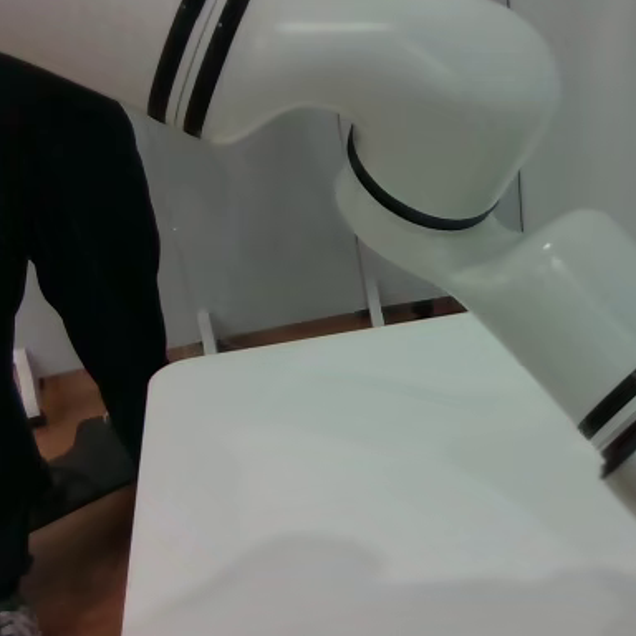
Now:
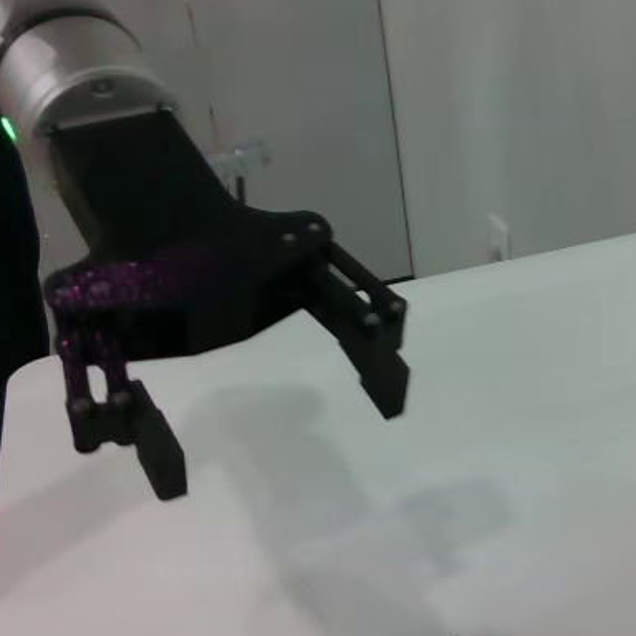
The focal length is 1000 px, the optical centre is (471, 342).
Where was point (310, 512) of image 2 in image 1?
[442, 533]
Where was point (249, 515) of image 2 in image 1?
[381, 532]
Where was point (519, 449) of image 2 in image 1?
out of view
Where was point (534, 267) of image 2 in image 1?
out of view
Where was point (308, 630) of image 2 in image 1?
out of view
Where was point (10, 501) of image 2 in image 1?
[150, 501]
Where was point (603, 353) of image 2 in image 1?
out of view
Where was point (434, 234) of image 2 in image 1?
hidden
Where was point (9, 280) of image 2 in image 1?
[139, 274]
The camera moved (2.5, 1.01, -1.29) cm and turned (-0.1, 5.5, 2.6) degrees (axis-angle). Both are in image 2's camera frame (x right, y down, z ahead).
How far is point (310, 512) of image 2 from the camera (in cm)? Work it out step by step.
Same point in image 1: (442, 533)
Lens distortion: small
Corrected for the turn = (442, 533) rotated by (0.1, -5.5, -2.6) degrees = (354, 536)
Disparity in x = 354 - 310 = 44 px
Pixels from centre = 354 - 471 = -117 px
Depth = (focal length · move right - pixels from centre · move ahead) / disparity = (1000 · 2.5 - (-117) · (-1.29)) / 44 = (2500 - 150.93) / 44 = 2349.07 / 44 = 53.4 cm
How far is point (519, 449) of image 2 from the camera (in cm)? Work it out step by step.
Same point in image 1: out of view, so can't triangulate
Estimated depth ≈ 57.8 cm
